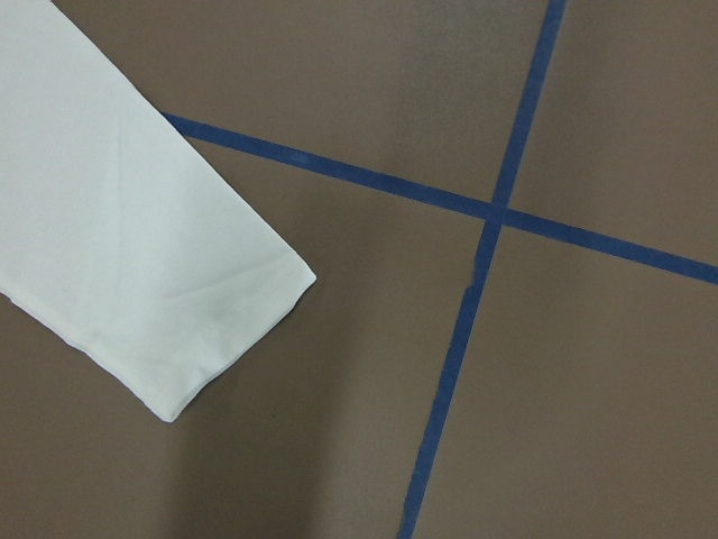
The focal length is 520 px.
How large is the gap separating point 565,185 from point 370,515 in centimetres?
22.5

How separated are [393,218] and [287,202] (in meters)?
0.06

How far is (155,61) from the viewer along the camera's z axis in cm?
31.2

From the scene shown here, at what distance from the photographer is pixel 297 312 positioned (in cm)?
30.9

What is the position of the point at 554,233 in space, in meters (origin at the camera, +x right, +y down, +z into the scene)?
(0.114, -0.020, 0.304)

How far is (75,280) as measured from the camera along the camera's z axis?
31.2cm

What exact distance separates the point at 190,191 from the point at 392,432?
18.7cm

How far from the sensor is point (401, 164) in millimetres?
306

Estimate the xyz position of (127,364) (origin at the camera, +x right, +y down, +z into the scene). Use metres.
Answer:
(-0.139, 0.058, 0.309)

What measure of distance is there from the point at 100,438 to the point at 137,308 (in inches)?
3.23

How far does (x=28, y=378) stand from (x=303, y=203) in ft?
0.65

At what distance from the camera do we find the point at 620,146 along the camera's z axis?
303mm

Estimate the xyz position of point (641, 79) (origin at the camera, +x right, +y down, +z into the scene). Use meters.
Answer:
(0.164, -0.110, 0.302)

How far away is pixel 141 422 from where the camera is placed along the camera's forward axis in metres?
0.31

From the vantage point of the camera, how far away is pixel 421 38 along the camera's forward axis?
306 mm

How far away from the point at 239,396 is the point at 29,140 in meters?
0.20

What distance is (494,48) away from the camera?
30.5cm

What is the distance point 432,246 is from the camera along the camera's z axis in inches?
12.04
